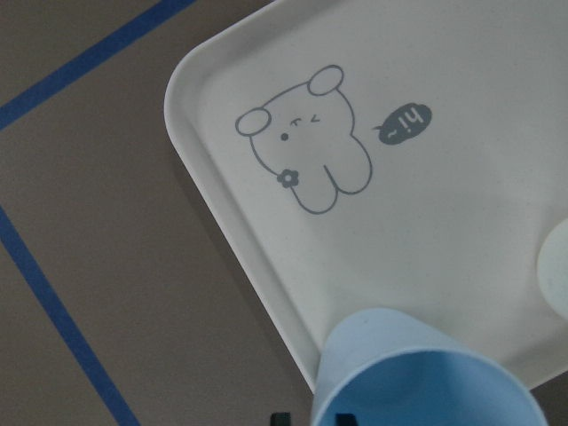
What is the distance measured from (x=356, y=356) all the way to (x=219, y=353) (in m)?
0.08

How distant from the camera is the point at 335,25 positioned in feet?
0.67

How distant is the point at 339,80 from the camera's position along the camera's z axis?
20.6 centimetres

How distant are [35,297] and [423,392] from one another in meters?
0.21

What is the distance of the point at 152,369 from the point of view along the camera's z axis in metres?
0.21

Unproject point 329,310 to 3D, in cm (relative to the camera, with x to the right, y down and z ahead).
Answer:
(2.3, 4.8, 21.0)

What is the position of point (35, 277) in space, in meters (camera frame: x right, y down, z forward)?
(-0.130, 0.032, 0.215)

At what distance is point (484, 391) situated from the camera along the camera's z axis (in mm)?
177

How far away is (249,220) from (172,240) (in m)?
0.04

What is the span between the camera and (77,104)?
211 millimetres

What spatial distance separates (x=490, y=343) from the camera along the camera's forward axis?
20.9 cm

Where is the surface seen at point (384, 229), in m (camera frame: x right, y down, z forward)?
(0.051, 0.007, 0.208)

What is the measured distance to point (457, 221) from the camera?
0.21 m

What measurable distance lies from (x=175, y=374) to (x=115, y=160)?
0.379 feet

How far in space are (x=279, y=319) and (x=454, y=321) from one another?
89 millimetres

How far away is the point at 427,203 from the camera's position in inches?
8.16

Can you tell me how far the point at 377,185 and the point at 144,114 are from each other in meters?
0.12

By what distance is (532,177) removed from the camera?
20.6 centimetres
